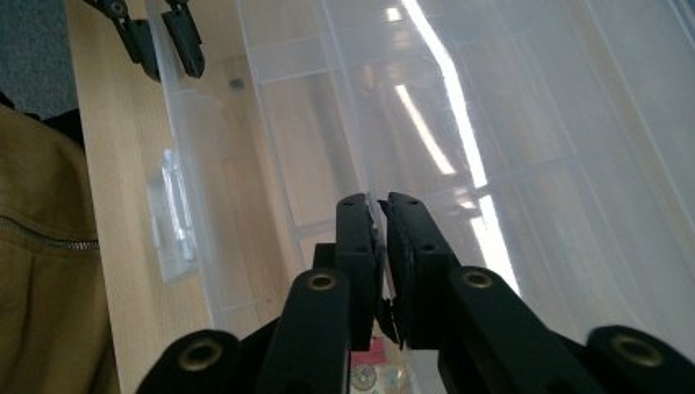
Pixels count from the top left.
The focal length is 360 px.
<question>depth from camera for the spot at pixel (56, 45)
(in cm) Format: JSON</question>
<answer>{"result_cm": 97.7}</answer>
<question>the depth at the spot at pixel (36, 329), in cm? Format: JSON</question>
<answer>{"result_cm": 25.1}</answer>
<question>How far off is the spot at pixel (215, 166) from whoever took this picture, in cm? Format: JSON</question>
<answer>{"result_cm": 29.4}</answer>
